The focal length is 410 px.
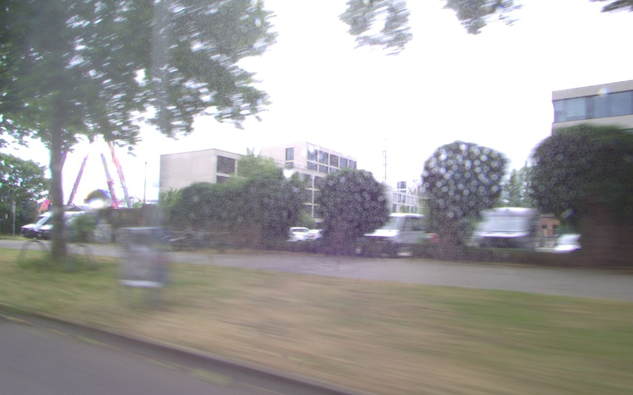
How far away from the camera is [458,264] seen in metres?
13.5

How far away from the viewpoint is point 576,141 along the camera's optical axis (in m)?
12.4

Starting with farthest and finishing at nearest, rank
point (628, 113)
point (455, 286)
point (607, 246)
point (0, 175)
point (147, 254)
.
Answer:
point (0, 175)
point (628, 113)
point (607, 246)
point (455, 286)
point (147, 254)

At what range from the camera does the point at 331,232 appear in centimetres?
1758

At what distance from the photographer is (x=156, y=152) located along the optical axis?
6679 mm

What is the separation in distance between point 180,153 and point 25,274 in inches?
2669

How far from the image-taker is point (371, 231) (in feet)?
59.4

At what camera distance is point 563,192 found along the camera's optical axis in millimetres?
12499

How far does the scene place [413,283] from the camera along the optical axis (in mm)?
9043

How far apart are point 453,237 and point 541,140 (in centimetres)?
437

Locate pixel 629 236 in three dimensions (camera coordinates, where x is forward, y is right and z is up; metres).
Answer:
(11.53, 9.40, -1.11)

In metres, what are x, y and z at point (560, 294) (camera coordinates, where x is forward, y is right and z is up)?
(7.61, 4.81, -1.84)

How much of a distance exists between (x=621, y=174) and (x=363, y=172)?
30.5ft

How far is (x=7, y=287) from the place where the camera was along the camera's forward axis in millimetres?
8189

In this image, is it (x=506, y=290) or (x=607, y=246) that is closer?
(x=506, y=290)

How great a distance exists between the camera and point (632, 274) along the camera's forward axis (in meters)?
10.9

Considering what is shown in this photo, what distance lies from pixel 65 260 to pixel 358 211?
1059 cm

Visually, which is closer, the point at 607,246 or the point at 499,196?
the point at 607,246

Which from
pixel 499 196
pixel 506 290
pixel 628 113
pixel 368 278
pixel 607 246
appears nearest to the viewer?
pixel 506 290

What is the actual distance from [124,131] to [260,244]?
24.5 feet

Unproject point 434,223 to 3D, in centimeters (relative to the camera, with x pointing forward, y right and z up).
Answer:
(1516, 451, -94)

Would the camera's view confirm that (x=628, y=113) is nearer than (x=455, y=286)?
No

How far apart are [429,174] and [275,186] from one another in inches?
294
